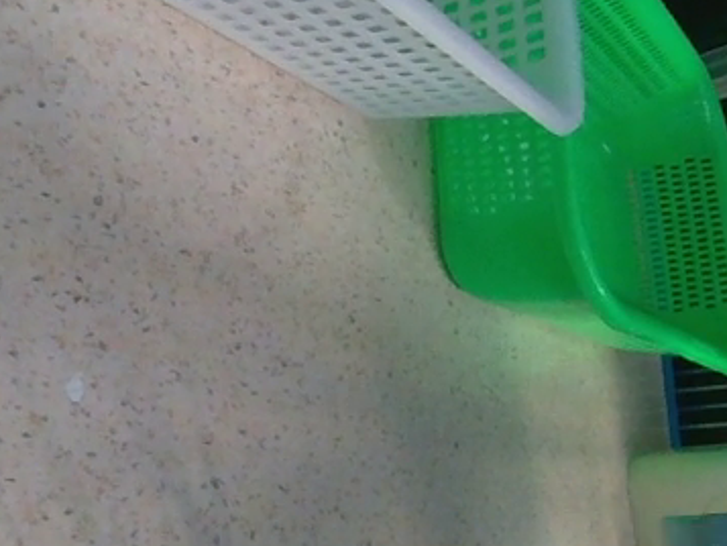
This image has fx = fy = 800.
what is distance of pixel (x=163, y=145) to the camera 0.319 meters
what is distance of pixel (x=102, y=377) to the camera 0.272 meters
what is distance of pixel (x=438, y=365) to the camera 0.459 meters
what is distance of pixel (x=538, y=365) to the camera 0.564 meters
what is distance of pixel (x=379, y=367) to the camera 0.411 meters
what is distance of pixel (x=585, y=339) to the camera 0.643 meters
